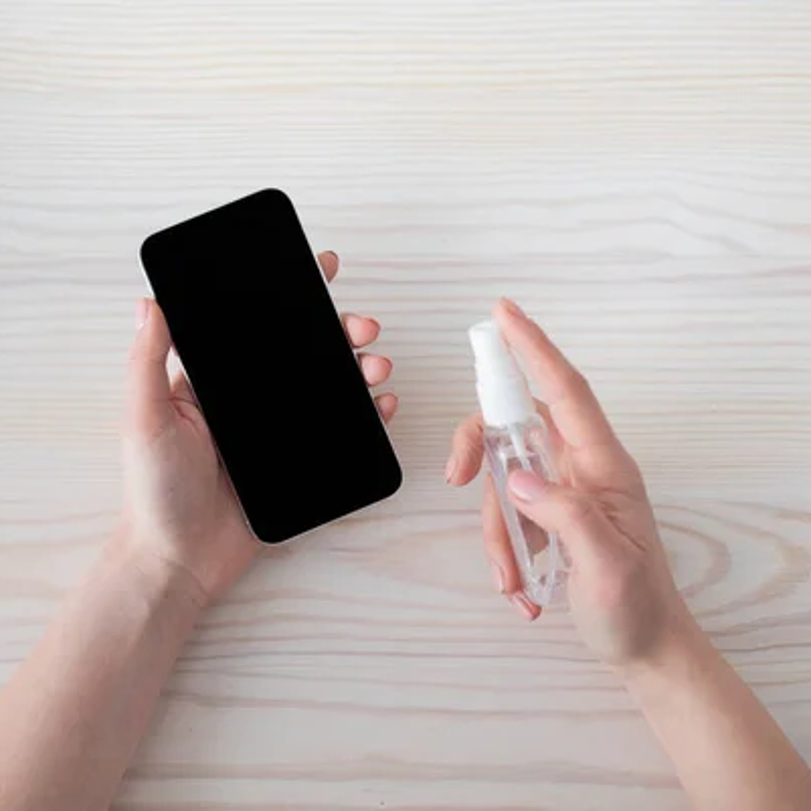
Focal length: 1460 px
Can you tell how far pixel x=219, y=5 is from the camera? approximately 71.8 cm
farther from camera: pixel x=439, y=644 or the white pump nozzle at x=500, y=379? pixel x=439, y=644
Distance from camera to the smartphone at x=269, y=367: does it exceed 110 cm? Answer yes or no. no
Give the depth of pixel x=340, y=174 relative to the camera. approximately 71.0 cm
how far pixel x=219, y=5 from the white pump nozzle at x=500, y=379 approximately 26.0 cm
